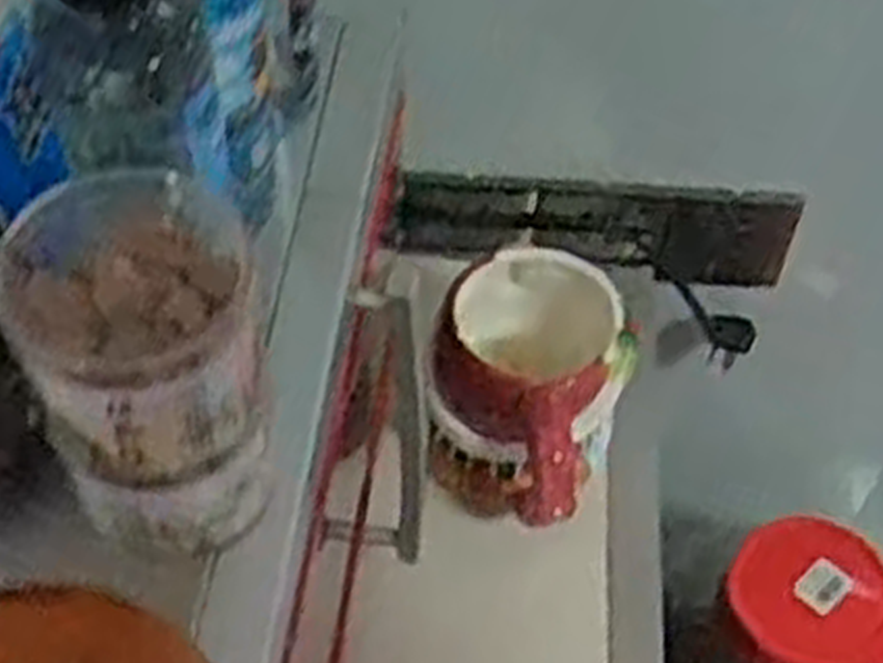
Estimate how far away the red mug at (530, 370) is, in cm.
82.7
